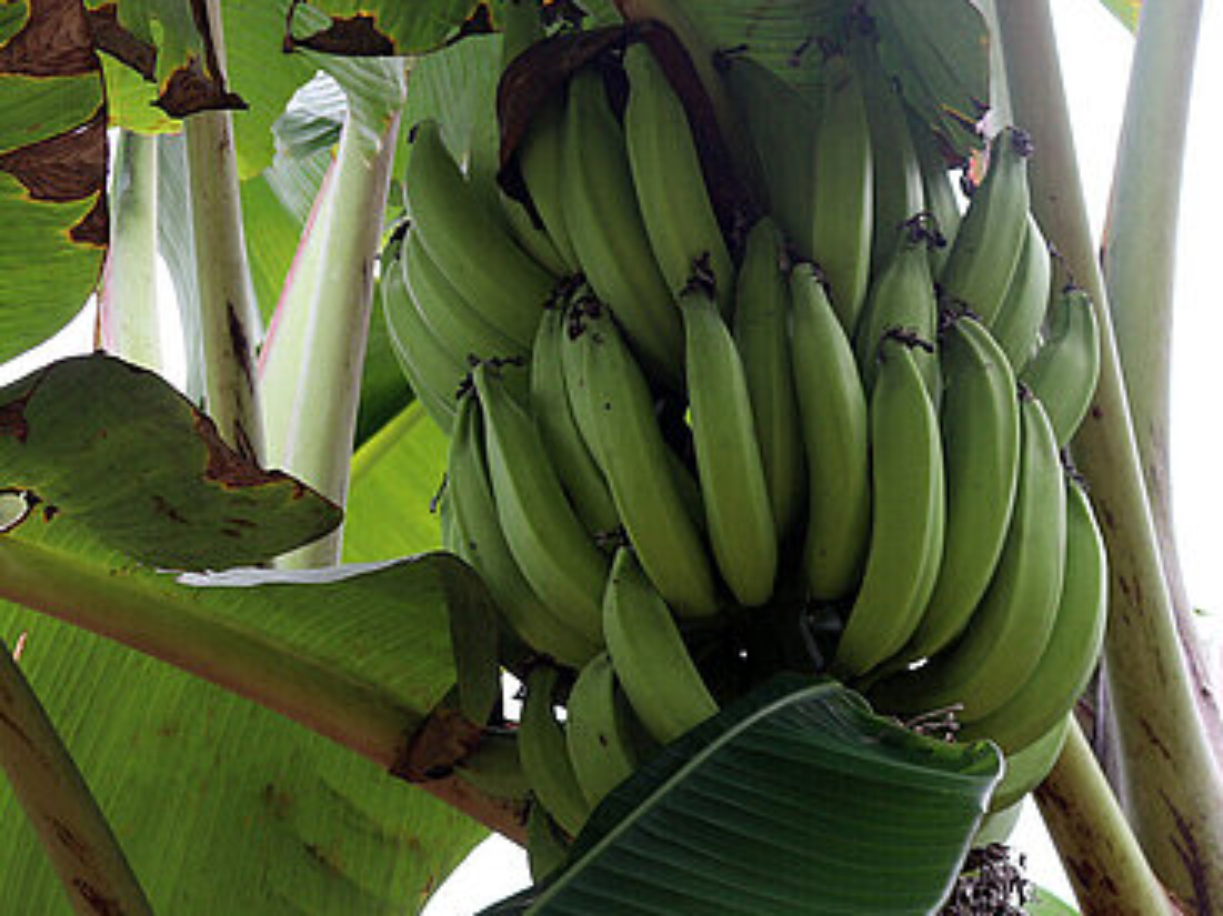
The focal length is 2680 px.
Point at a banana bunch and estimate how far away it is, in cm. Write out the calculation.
Location: (754, 418)
Edge pixels: (428, 124), (1068, 717)
Size in pixels = √((1068 − 428)² + (717 − 124)²) = 872 px
Actual size ≈ 45.9 cm
Depth = focal length × actual size / size in pixels = 2680 × 45.9 / 872 = 141.1 cm
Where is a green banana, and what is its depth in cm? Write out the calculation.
Location: (828, 438)
Edge pixels: (811, 261), (841, 594)
Size in pixels = √((841 − 811)² + (594 − 261)²) = 334 px
Actual size ≈ 17.1 cm
Depth = focal length × actual size / size in pixels = 2680 × 17.1 / 334 = 137.2 cm
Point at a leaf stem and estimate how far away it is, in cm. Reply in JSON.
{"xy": [1171, 98], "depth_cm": 181.2}
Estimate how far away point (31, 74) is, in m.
1.394
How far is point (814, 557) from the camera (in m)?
1.386
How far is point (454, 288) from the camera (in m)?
1.502
